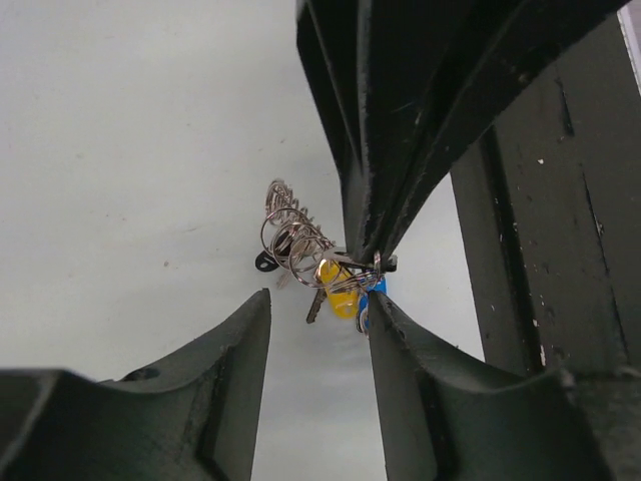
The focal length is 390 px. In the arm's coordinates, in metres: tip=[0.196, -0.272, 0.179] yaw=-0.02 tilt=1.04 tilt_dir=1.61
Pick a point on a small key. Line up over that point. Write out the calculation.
Small key: at (310, 318)
Where the gripper would land: (343, 298)
Offset right in the image ≈ -0.027 m
Offset up in the image ≈ -0.016 m
Image right, in the arm's axes = (cos(yaw), sin(yaw)) = (cos(-0.02), sin(-0.02)) = (1.000, -0.020)
Image up, in the arm's axes = (-sin(yaw), cos(yaw)) = (0.020, 1.000)
Move = offset right × image right + offset up × image up = -0.027 × (1.000, -0.020) + (-0.016) × (0.020, 1.000) = (-0.027, -0.015) m
Goal = tip + move = (0.196, -0.272) + (-0.027, -0.015) = (0.169, -0.287) m
Distance to move = √((-0.027)² + (-0.015)²) = 0.031 m
Lined up before the move (within 0.02 m)? 0.031 ≥ 0.02, so no
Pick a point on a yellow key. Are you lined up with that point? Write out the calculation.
Yellow key: at (344, 303)
Where the gripper would land: (343, 298)
Offset right in the image ≈ 0.000 m
Offset up in the image ≈ -0.004 m
Image right, in the arm's axes = (cos(yaw), sin(yaw)) = (cos(-0.02), sin(-0.02)) = (1.000, -0.020)
Image up, in the arm's axes = (-sin(yaw), cos(yaw)) = (0.020, 1.000)
Move = offset right × image right + offset up × image up = 0.000 × (1.000, -0.020) + (-0.004) × (0.020, 1.000) = (0.000, -0.004) m
Goal = tip + move = (0.196, -0.272) + (0.000, -0.004) = (0.196, -0.276) m
Distance to move = √(0.000² + (-0.004)²) = 0.004 m
Lined up (within 0.02 m)? 0.004 < 0.02, so yes
